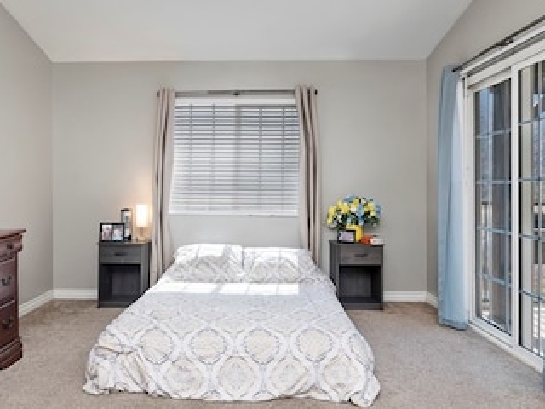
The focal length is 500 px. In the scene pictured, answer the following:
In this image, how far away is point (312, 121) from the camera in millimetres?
5134

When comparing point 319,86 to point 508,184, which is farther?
point 319,86

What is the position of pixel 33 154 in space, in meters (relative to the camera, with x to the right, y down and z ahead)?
(-2.35, -0.49, 4.62)

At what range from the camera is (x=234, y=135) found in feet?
17.2

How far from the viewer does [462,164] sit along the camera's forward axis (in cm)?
459

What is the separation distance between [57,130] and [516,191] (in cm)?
429

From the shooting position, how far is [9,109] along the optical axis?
4151mm

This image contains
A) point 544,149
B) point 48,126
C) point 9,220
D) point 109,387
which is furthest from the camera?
point 48,126

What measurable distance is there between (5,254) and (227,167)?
2.53m

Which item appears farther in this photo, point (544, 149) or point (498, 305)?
point (498, 305)

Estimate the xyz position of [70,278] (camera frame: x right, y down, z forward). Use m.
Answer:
(-2.16, 0.78, 5.17)

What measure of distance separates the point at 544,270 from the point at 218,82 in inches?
130

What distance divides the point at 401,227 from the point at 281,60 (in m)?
2.11

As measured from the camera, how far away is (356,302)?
16.7 ft

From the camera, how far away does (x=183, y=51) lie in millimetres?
4932

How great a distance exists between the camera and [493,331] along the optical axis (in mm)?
4201

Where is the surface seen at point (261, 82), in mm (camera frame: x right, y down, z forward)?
(-138, -1280, 5181)

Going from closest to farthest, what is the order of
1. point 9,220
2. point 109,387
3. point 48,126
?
point 109,387
point 9,220
point 48,126

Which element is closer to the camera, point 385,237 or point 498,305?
point 498,305

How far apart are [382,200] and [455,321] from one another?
53.7 inches

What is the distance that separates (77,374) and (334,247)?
267 centimetres

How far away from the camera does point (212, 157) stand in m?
5.25

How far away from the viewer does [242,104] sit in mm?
5222
